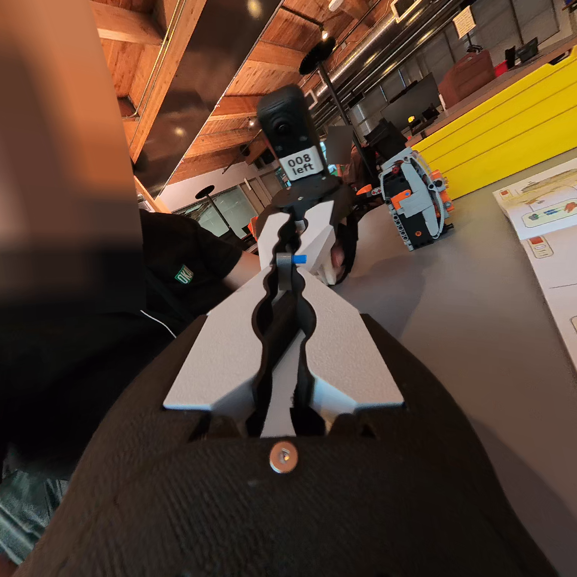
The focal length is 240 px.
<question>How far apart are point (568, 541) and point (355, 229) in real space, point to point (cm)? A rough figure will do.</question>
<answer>Around 25 centimetres, point to point.</answer>
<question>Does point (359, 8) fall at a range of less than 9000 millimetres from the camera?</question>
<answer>yes</answer>
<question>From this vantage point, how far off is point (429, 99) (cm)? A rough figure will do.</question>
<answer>Approximately 495 centimetres.</answer>
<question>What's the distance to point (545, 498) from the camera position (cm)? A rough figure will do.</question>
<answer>Depth: 9 centimetres.</answer>
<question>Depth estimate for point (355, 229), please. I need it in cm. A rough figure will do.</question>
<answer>Around 27 centimetres.</answer>
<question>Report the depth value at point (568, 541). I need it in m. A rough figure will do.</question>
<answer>About 0.08 metres.</answer>
